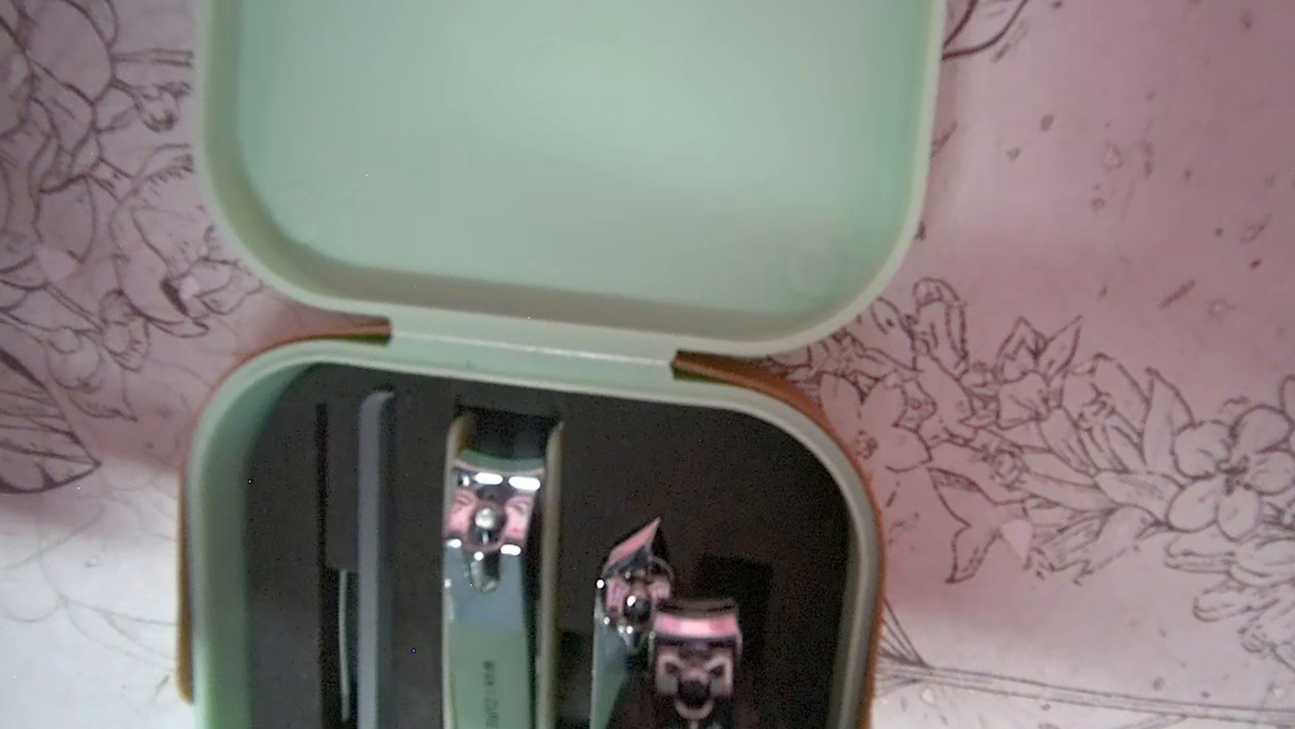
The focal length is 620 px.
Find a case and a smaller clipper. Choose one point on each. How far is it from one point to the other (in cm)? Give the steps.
Case: at (572, 45), depth ≈ 9.8 cm
Smaller clipper: at (634, 585), depth ≈ 9.7 cm
Gap across the image ≈ 7.9 cm
Depth gap = 9.8 - 9.7 = 0.1 cm
Total distance = √(gap across the image² + depth gap²) = √(7.9² + 0.1²) = 7.9 cm
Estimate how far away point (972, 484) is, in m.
0.11
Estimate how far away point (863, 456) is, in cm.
10.9
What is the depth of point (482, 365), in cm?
9.0
